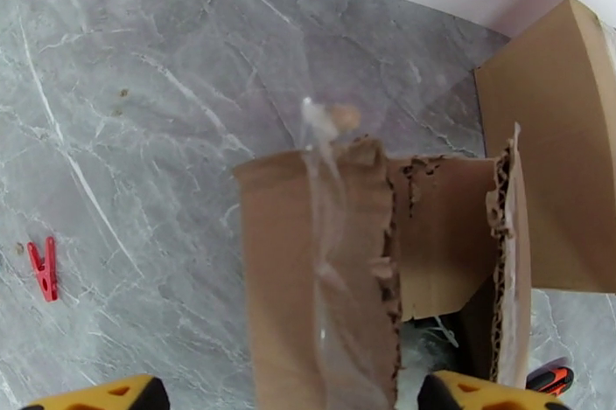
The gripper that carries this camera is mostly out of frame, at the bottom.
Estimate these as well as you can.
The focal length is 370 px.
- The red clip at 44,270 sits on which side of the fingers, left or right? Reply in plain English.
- In the photo, the red clip at 44,270 is found to the left of the gripper.
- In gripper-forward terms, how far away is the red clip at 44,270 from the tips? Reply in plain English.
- For the fingertips to be even with the red clip at 44,270, the arm must advance 0.150 meters.
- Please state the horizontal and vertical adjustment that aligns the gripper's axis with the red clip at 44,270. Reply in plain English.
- To line the gripper up with the red clip at 44,270 in its own frame, it should move 0.221 meters left and 0.078 meters down.
